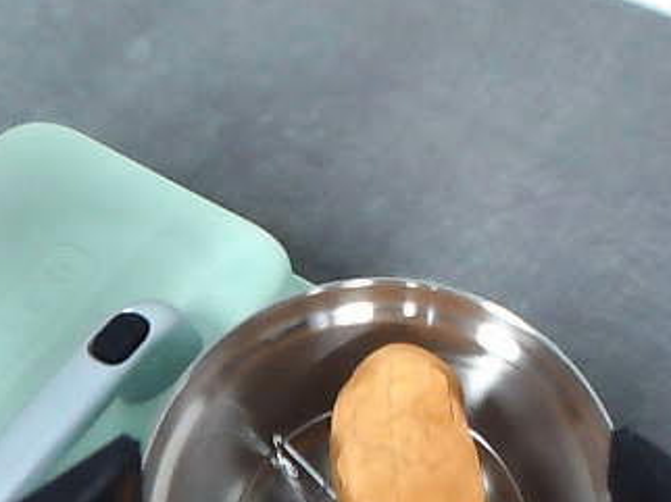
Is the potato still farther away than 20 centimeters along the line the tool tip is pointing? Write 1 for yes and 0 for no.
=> 0
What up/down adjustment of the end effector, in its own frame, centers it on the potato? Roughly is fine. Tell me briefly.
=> About 11 centimeters down.
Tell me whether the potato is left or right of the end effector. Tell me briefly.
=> Right.
